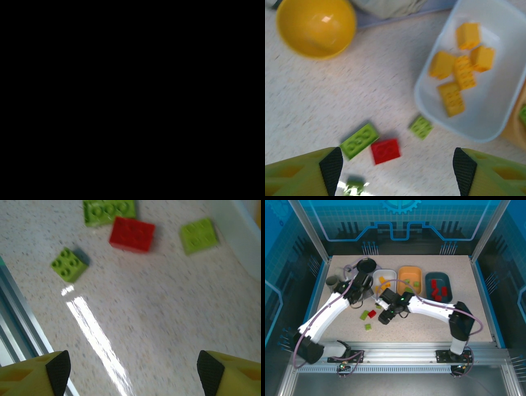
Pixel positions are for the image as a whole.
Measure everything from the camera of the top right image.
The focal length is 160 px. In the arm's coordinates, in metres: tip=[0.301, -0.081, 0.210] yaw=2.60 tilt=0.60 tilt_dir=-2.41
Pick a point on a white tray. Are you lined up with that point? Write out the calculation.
White tray: at (497, 93)
Spot straight below the gripper: (376, 127)
Offset right in the picture ≈ 0.225 m
Offset up in the picture ≈ 0.063 m
Picture right, in the arm's axes = (cos(yaw), sin(yaw)) = (cos(2.60), sin(2.60)) = (-0.857, 0.516)
Picture up, in the arm's axes = (-sin(yaw), cos(yaw)) = (-0.516, -0.857)
Move = offset right × picture right + offset up × picture up = 0.225 × (-0.857, 0.516) + 0.063 × (-0.516, -0.857) = (-0.225, 0.062) m
Target = tip + move = (0.301, -0.081) + (-0.225, 0.062) = (0.076, -0.019) m
Distance to move = √((-0.225)² + 0.062²) = 0.233 m
Lined up (within 0.02 m)? 0.233 ≥ 0.02, so no
